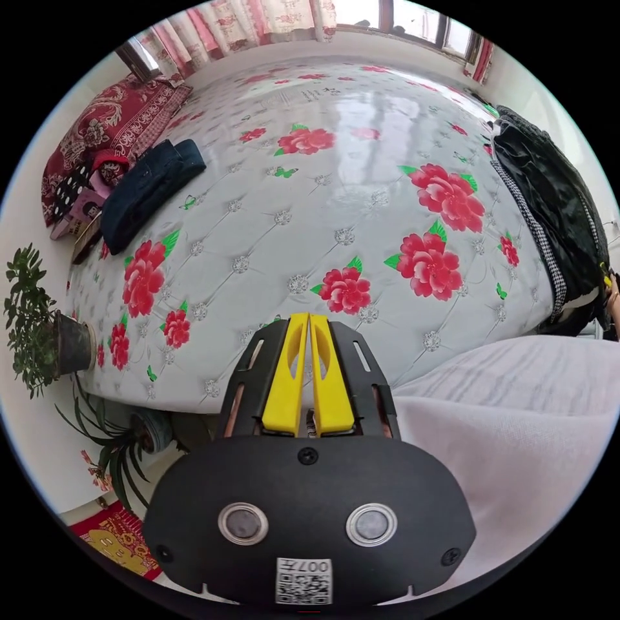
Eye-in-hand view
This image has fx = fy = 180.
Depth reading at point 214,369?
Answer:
312 mm.
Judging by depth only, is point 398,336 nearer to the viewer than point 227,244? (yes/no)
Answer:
Yes.
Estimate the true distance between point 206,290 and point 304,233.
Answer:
232 mm.
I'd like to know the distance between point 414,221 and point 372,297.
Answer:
197 mm.
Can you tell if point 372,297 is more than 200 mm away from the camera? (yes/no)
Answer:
Yes.
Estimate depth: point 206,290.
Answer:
338 mm.
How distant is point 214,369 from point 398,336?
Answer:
348 mm.
